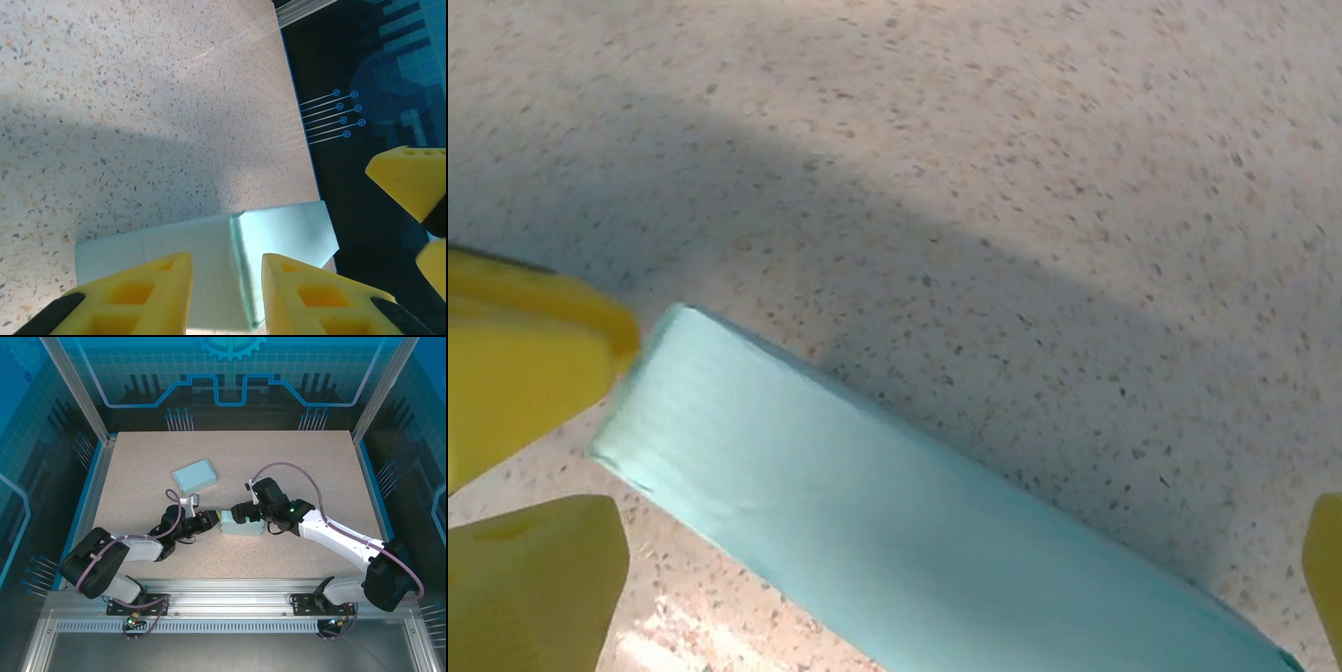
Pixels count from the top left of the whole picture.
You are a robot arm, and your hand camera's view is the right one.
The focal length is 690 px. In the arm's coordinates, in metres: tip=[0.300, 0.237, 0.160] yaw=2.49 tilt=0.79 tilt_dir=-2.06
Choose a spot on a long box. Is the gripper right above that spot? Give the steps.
Long box: at (915, 530)
Spot straight below the gripper: (999, 520)
Error right in the image: about -0.017 m
Error up in the image: about -0.001 m
Image right, in the arm's axes = (cos(yaw), sin(yaw)) = (cos(2.49), sin(2.49)) = (-0.795, 0.606)
Image up, in the arm's axes = (-sin(yaw), cos(yaw)) = (-0.606, -0.795)
Move = error right * image right + error up * image up = -0.017 * (-0.795, 0.606) + (-0.001) * (-0.606, -0.795) = (0.014, -0.010) m
Goal = tip + move = (0.300, 0.237) + (0.014, -0.010) = (0.314, 0.227) m
Distance to move = sqrt(0.014^2 + (-0.010)^2) = 0.017 m
Lined up (within 0.02 m)? 0.017 < 0.02, so yes
